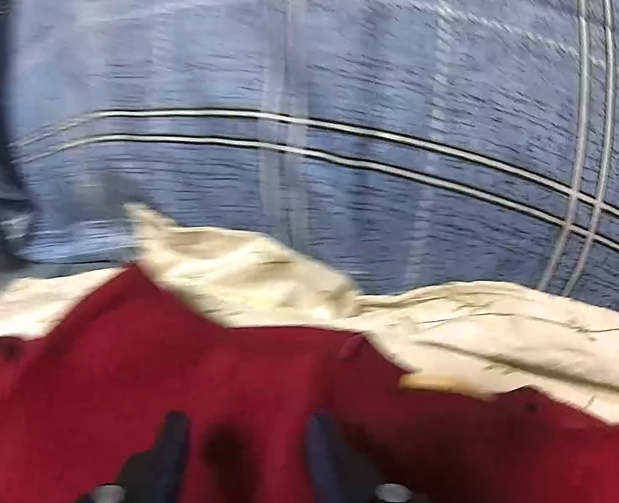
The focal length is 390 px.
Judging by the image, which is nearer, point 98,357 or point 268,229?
point 98,357

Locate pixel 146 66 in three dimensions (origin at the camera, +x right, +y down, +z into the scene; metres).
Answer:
(-0.091, -0.116, 0.197)

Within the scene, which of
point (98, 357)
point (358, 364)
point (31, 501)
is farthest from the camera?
point (358, 364)

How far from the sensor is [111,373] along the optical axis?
132mm

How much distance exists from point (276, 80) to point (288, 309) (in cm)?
12.1

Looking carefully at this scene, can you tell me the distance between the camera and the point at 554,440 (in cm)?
12.9

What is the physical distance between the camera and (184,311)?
6.60 inches

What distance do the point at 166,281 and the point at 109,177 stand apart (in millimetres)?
83

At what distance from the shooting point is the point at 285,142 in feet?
0.621

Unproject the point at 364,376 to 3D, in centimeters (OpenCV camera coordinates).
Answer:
(2.4, 5.1, 15.3)

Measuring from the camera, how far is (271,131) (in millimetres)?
189

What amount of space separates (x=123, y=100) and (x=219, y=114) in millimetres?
71

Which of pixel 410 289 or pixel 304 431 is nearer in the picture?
pixel 304 431

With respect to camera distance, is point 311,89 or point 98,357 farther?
point 311,89

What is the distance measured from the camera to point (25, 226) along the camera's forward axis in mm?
281

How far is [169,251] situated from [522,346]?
0.208 meters

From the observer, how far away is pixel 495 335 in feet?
0.556

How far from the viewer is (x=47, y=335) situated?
136 millimetres

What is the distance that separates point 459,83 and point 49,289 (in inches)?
11.31

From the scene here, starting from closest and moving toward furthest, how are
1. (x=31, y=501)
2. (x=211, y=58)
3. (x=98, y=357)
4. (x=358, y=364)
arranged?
1. (x=31, y=501)
2. (x=98, y=357)
3. (x=358, y=364)
4. (x=211, y=58)

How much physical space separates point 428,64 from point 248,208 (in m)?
0.123

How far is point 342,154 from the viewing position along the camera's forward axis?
7.23 inches

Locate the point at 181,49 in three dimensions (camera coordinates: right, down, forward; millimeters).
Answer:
(-65, -118, 188)
